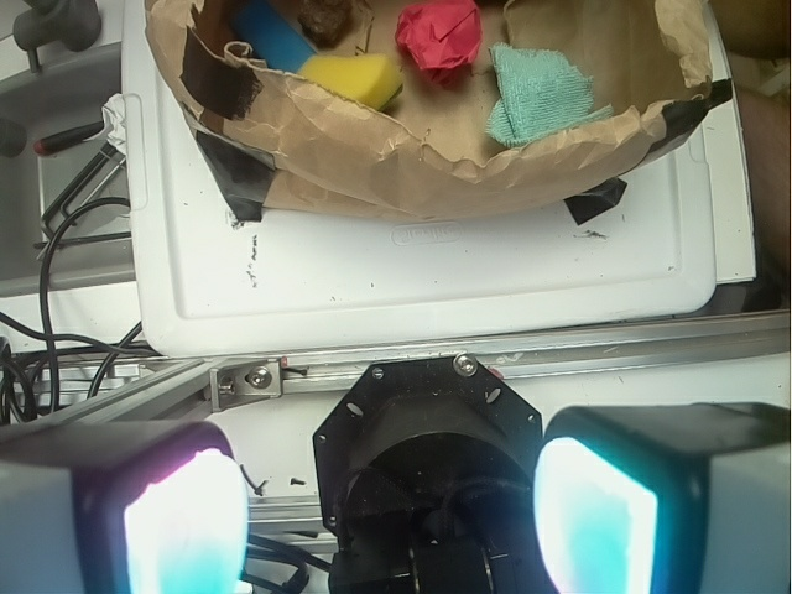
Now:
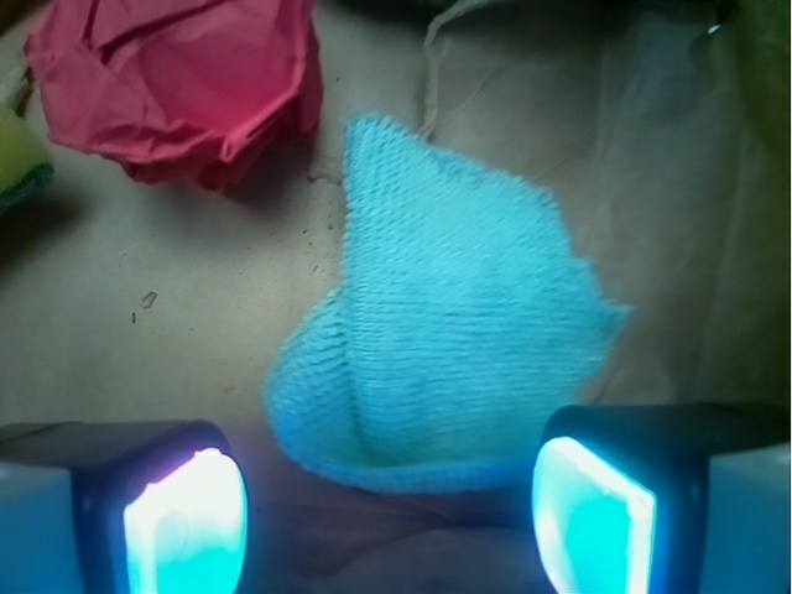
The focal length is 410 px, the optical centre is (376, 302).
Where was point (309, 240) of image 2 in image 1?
[477, 98]
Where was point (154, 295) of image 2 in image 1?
[429, 129]
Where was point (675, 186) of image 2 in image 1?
[611, 37]
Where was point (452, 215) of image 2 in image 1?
[530, 65]
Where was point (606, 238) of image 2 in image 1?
[591, 65]
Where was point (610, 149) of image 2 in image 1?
[583, 30]
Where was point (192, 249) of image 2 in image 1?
[438, 110]
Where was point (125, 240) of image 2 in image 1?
[415, 113]
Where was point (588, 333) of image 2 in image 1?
[583, 90]
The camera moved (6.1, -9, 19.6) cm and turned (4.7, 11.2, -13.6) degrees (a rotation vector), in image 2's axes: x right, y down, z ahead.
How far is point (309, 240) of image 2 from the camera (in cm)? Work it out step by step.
Same point in image 1: (477, 98)
Lens distortion: small
Without the rotation = (477, 98) rotated by (-4.7, -11.2, 13.6) degrees = (431, 163)
Shift in x = 431 - 309 = 122 px
Pixels from centre = 431 - 376 = 55 px
Depth = (focal length · move right - pixels from centre · move ahead) / shift = (410 · 6.1 - 55 · 19.6) / 122 = (2501 - 1078) / 122 = 1423 / 122 = 11.7 cm
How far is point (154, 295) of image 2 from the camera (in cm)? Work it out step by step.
Same point in image 1: (429, 129)
Lens distortion: small
Without the rotation = (429, 129) rotated by (-4.7, -11.2, 13.6) degrees = (382, 176)
Shift in x = 382 - 154 = 228 px
Pixels from centre = 382 - 376 = 6 px
Depth = (focal length · move right - pixels from centre · move ahead) / shift = (410 · 6.1 - 6 · 19.6) / 228 = (2501 - 117.6) / 228 = 2383.4 / 228 = 10.5 cm
